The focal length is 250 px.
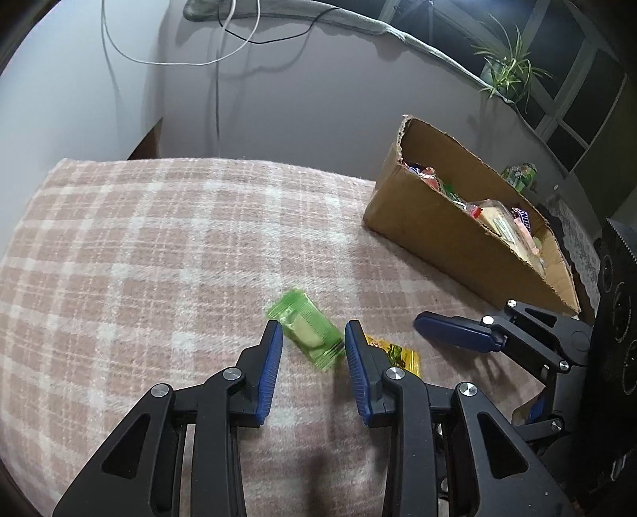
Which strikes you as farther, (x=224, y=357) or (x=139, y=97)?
(x=139, y=97)

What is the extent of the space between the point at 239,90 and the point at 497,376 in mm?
642

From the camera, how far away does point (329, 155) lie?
605 millimetres

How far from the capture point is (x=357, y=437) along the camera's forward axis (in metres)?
0.101

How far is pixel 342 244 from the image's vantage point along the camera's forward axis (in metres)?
0.169

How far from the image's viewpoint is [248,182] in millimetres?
177

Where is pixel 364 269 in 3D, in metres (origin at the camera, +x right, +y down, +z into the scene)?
(0.034, 0.004, 0.163)

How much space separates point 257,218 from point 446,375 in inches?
6.54

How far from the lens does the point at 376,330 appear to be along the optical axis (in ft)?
0.459

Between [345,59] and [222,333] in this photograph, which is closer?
[222,333]

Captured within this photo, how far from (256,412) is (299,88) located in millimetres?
580

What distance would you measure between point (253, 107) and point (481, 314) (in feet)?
1.898

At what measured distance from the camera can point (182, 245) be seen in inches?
5.26

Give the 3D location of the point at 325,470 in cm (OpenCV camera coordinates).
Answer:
(0.6, 10.0, 8.7)

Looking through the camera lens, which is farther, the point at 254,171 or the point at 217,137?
the point at 217,137

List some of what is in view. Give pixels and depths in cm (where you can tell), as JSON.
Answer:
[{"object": "green snack packet", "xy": [305, 330], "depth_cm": 12.4}, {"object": "plaid cloth", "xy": [159, 254], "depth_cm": 12.6}, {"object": "green can", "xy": [520, 175]}, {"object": "cardboard box", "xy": [445, 235], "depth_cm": 15.1}]

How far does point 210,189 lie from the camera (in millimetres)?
163

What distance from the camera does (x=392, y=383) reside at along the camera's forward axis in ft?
0.229
